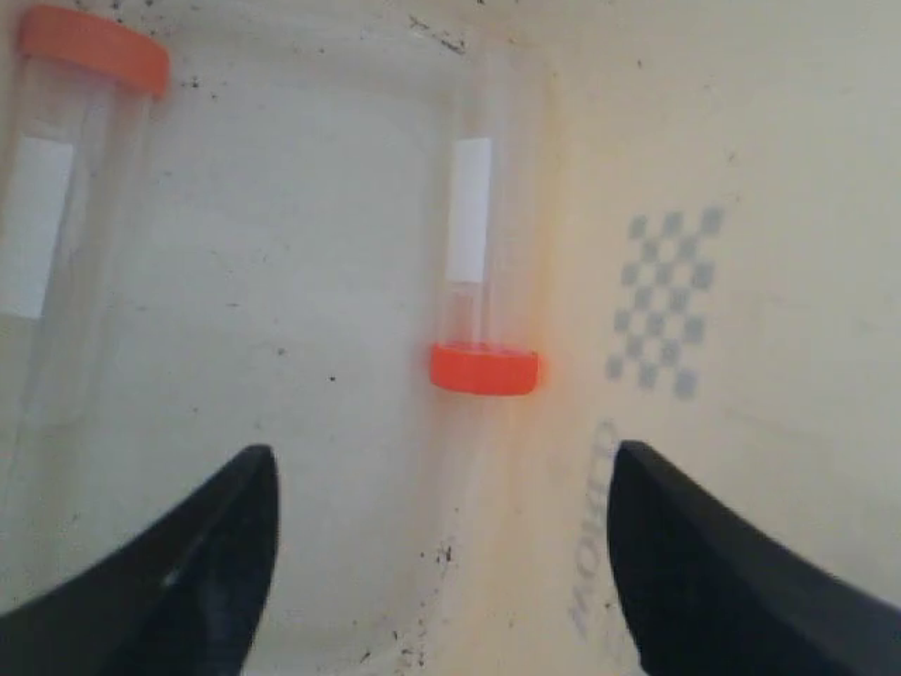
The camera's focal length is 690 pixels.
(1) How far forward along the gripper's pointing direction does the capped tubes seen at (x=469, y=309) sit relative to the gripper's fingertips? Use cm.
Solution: 10.9 cm
